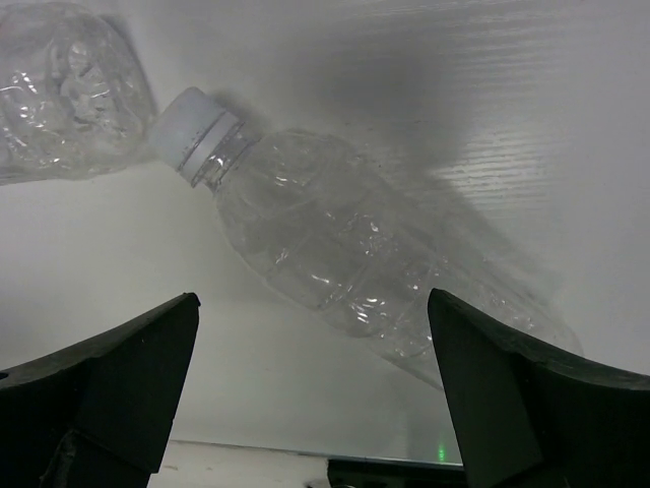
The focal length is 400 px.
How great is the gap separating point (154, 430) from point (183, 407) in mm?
262

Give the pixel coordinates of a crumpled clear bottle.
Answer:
[336, 253]

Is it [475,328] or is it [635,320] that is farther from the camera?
[635,320]

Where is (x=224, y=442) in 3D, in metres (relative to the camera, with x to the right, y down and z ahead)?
(-0.095, 0.183, 0.373)

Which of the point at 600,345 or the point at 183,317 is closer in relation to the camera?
the point at 183,317

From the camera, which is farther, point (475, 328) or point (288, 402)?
point (288, 402)

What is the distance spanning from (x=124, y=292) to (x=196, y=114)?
170mm

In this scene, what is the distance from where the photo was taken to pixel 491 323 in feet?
0.350

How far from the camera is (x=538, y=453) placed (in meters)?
0.073

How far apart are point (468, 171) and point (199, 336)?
0.209 m

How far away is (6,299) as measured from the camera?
0.295 metres

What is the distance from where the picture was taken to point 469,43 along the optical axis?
0.492 ft

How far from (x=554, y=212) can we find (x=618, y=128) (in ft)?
0.139

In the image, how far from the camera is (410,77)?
0.161 m

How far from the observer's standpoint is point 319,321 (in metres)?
0.254

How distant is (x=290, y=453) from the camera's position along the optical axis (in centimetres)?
36.4

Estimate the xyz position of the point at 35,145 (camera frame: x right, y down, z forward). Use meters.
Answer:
(-0.154, -0.053, 0.210)

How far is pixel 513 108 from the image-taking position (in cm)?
16.1
